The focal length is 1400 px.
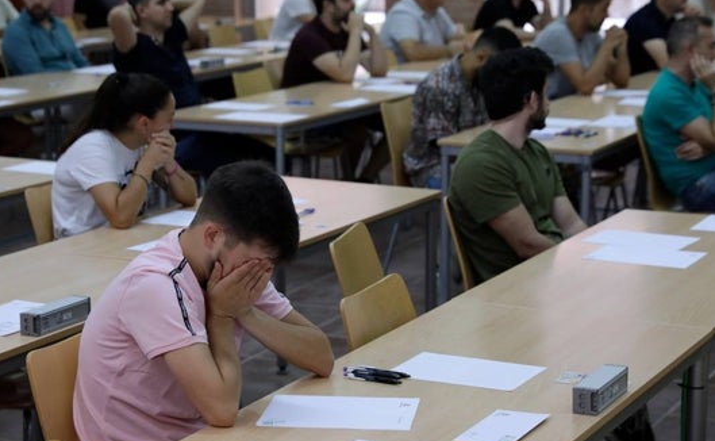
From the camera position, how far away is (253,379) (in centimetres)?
509

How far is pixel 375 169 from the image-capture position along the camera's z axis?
25.4 ft

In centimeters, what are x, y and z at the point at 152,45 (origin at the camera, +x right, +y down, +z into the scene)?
(-104, -89, 707)

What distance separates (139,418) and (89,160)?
183cm

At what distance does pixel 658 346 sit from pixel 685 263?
2.79ft

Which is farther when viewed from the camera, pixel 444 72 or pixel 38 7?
pixel 38 7

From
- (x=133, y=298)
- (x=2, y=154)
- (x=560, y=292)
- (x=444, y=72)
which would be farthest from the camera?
(x=2, y=154)

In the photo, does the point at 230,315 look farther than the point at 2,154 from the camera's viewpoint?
No

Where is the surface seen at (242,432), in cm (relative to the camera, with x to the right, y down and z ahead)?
(-22, 40, 267)

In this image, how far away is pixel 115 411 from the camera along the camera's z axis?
109 inches

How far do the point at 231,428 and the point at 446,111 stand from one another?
381cm

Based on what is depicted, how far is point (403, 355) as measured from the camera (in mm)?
3158

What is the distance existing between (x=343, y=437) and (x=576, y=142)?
3462 mm

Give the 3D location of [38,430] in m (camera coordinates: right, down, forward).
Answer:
(-0.81, 0.53, 3.54)

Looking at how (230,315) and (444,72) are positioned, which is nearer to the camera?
(230,315)

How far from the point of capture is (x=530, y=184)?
451 centimetres

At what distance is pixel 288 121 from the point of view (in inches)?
256

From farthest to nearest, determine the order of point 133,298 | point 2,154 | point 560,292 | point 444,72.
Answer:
point 2,154, point 444,72, point 560,292, point 133,298

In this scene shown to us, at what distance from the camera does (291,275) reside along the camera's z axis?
665 cm

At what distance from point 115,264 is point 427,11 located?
5799mm

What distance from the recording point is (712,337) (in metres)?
3.33

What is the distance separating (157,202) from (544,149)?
123 inches

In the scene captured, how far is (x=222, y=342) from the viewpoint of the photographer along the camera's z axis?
2.77 meters
